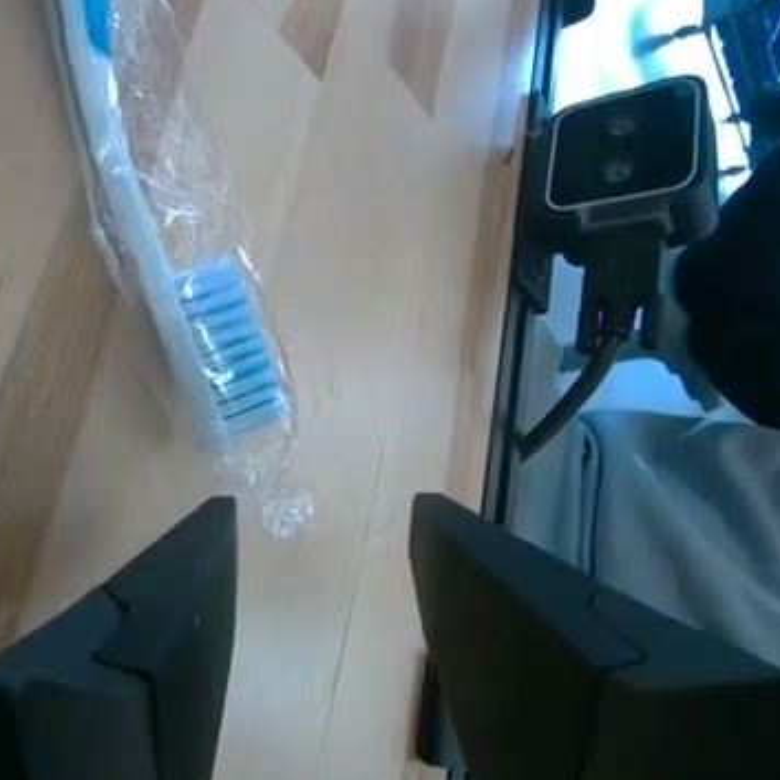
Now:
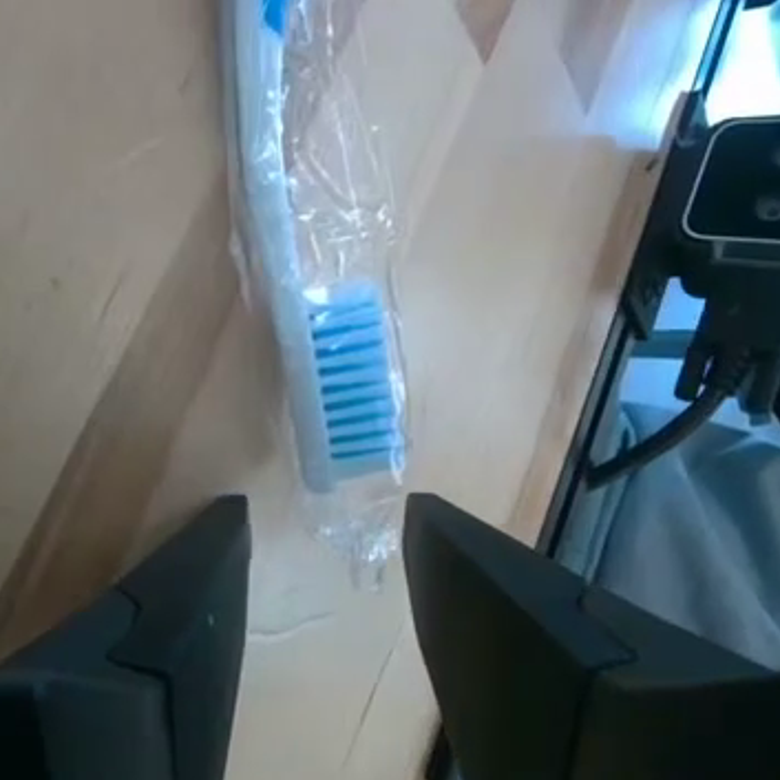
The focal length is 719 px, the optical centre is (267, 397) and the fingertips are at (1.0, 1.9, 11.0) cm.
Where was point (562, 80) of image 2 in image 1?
[400, 90]
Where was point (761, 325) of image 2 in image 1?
[635, 272]
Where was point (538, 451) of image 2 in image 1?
[459, 426]
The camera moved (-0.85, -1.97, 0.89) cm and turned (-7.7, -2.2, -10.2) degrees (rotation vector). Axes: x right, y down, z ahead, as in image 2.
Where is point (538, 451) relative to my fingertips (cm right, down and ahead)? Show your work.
Same point in image 1: (459, 426)
Lens distortion: small
Without the rotation = (459, 426) rotated by (7.7, 2.2, 10.2) degrees = (489, 366)
Shift in y = 366 - 451 = -85 px
Pixels from centre = 366 - 397 = -31 px
Depth = (focal length · move down - pixels from centre · move ahead) / shift = (719 · (-1.97) - (-31) · 0.89) / (-85) = (-1416.43 - (-27.59)) / (-85) = -1388.84 / (-85) = 16.3 cm
Right of the camera = (x - centre x) · depth / focal length = (538 - 267) · 16.3 / 719 = 6.1 cm
Down from the camera = (y - centre y) · depth / focal length = (451 - 397) · 16.3 / 719 = 1.2 cm
From the fingertips = (right, down, depth) - fingertips = (6.1, 1.2, 16.3) - (1.0, 1.9, 11.0) = (5.1, -0.7, 5.3) cm
Between the fingers? no
